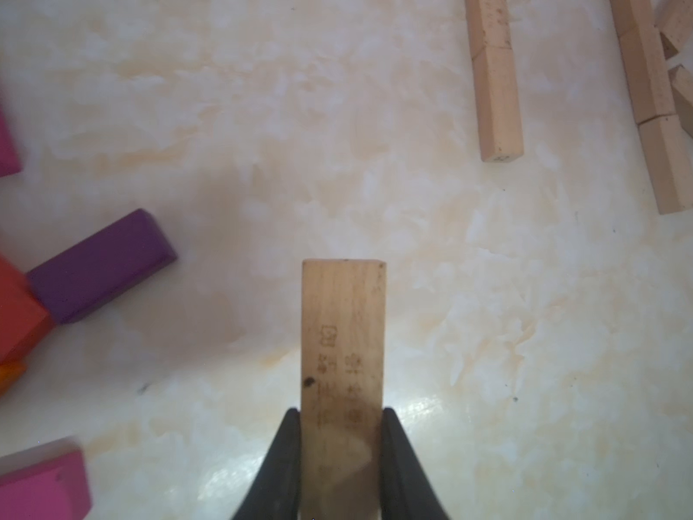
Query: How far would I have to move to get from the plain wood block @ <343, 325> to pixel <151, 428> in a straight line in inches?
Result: 5.7in
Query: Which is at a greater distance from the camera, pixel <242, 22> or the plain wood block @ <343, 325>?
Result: pixel <242, 22>
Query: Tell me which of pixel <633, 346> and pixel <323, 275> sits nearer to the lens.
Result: pixel <323, 275>
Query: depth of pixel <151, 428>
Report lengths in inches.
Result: 6.2in
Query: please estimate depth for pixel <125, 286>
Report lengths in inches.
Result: 5.9in
